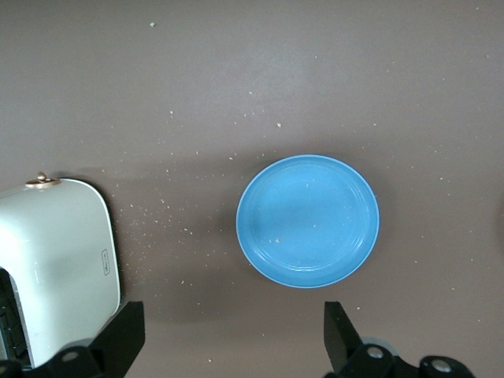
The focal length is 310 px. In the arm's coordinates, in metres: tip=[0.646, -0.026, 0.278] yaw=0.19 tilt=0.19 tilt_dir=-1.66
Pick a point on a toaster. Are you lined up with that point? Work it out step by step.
Toaster: pixel (60, 293)
Spot straight below the gripper: (257, 184)
Offset right in the picture ~ -0.216 m
Offset up in the picture ~ -0.093 m
Picture right, in the arm's axes = (cos(yaw), sin(yaw)) = (cos(0.19), sin(0.19)) = (0.982, 0.189)
Picture up, in the arm's axes = (-sin(yaw), cos(yaw)) = (-0.189, 0.982)
Move = offset right * picture right + offset up * picture up = -0.216 * (0.982, 0.189) + (-0.093) * (-0.189, 0.982) = (-0.195, -0.132) m
New position = tip + move = (0.646, -0.026) + (-0.195, -0.132) = (0.451, -0.158) m
Distance to move = sqrt((-0.195)**2 + (-0.132)**2) = 0.235 m
Lined up (within 0.02 m)? 0.235 >= 0.02, so no
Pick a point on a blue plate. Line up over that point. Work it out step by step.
Blue plate: pixel (309, 218)
Spot straight below the gripper: (257, 184)
Offset right in the picture ~ 0.073 m
Offset up in the picture ~ -0.054 m
Picture right, in the arm's axes = (cos(yaw), sin(yaw)) = (cos(0.19), sin(0.19)) = (0.982, 0.189)
Picture up, in the arm's axes = (-sin(yaw), cos(yaw)) = (-0.189, 0.982)
Move = offset right * picture right + offset up * picture up = 0.073 * (0.982, 0.189) + (-0.054) * (-0.189, 0.982) = (0.082, -0.039) m
New position = tip + move = (0.646, -0.026) + (0.082, -0.039) = (0.728, -0.065) m
Distance to move = sqrt(0.082**2 + (-0.039)**2) = 0.091 m
Already lined up (within 0.02 m)? 0.091 >= 0.02, so no
